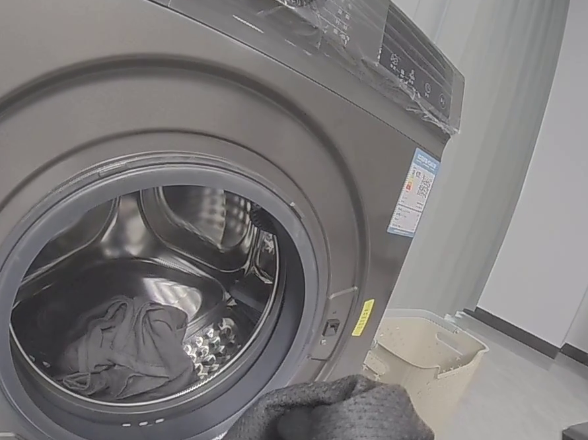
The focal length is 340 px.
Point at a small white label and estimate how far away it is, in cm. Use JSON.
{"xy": [423, 169], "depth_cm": 44.7}
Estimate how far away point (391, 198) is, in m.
0.420
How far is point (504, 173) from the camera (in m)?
1.999
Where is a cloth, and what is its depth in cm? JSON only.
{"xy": [128, 349], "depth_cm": 41.1}
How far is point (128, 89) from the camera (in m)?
0.203
